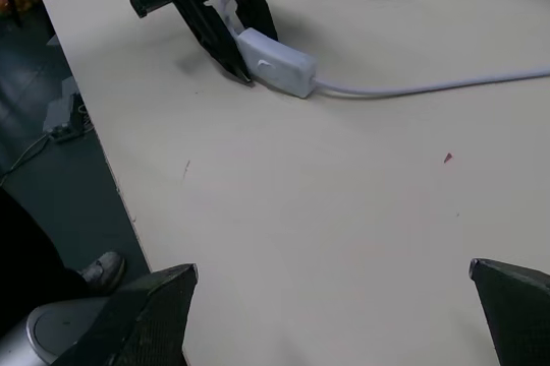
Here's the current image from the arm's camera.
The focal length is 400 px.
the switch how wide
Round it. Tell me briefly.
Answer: 3 cm or so.
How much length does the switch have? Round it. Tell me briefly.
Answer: Best guess, 6 cm.
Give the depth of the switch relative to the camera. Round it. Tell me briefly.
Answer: Roughly 25 cm.
